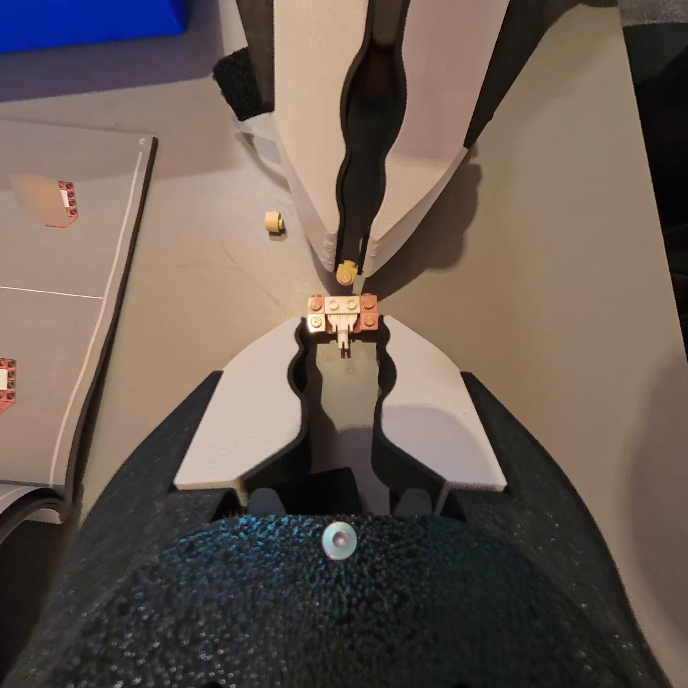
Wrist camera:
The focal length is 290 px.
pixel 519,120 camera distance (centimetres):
16.4
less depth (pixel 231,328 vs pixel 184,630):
pixel 184,630
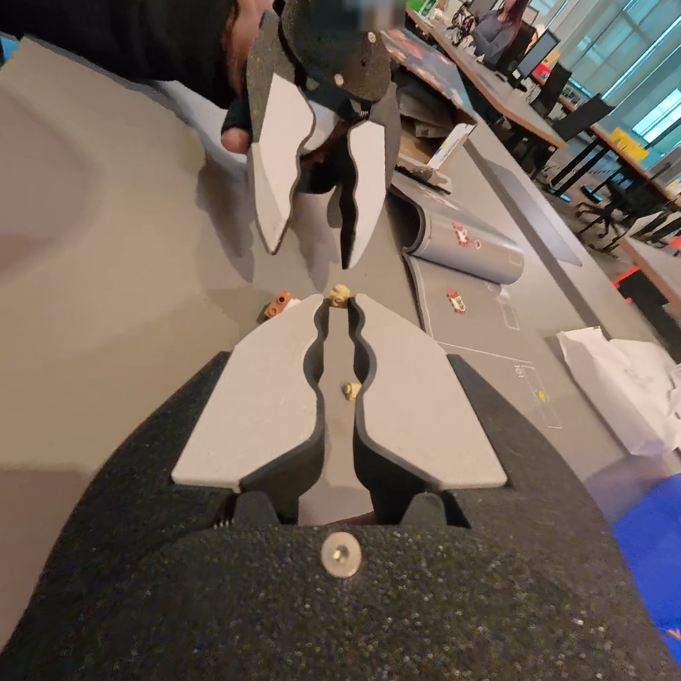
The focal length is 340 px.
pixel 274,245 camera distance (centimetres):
18.1
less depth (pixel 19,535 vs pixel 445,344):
pixel 19,535
